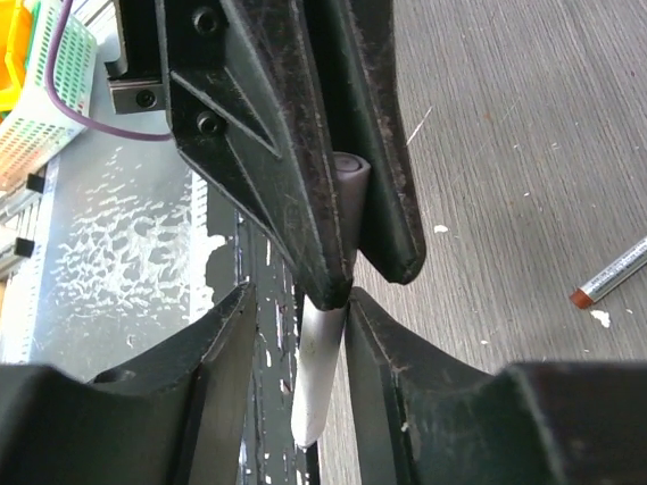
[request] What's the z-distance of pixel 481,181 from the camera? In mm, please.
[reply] Roughly 300 millimetres.
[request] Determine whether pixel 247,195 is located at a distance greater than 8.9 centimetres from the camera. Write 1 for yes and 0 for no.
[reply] 1
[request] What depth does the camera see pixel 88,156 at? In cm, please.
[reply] It's 65.5 centimetres away.
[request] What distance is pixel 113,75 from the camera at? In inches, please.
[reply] It's 5.2 inches away.
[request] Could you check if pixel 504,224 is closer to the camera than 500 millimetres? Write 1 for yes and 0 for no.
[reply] 1
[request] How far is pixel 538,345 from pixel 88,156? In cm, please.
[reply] 65.0 centimetres or so.
